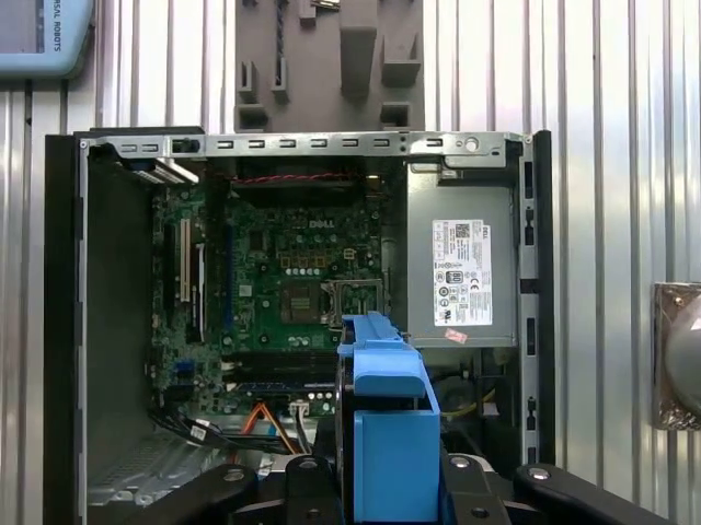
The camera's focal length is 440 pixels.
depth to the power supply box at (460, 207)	32.0 centimetres
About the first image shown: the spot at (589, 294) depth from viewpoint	47.8 centimetres
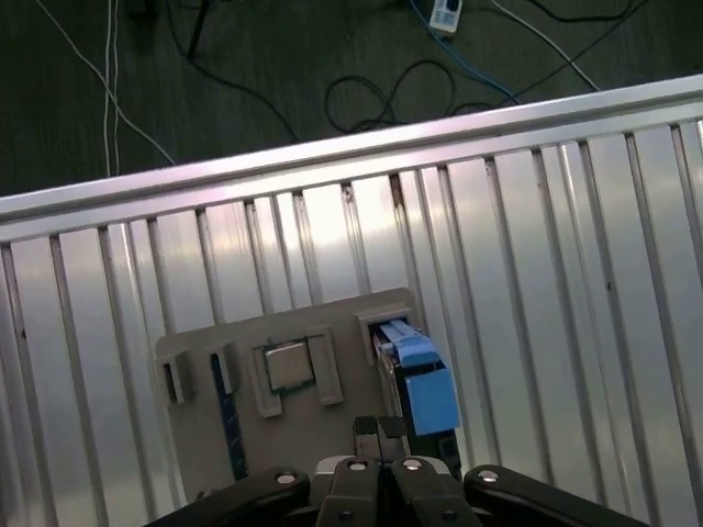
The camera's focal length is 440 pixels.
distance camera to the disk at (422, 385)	19.2 centimetres
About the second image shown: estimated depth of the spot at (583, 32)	123.6 centimetres
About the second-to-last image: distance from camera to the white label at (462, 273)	31.8 centimetres
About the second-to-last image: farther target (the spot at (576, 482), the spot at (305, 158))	The spot at (305, 158)
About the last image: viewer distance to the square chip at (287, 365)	33.1 centimetres
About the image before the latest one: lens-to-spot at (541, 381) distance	30.5 centimetres
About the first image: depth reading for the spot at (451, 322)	31.7 centimetres
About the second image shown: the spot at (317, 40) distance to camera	120.4 centimetres
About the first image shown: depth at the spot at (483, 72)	48.5 centimetres
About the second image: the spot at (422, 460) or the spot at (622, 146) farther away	The spot at (622, 146)
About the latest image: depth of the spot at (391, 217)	35.5 centimetres
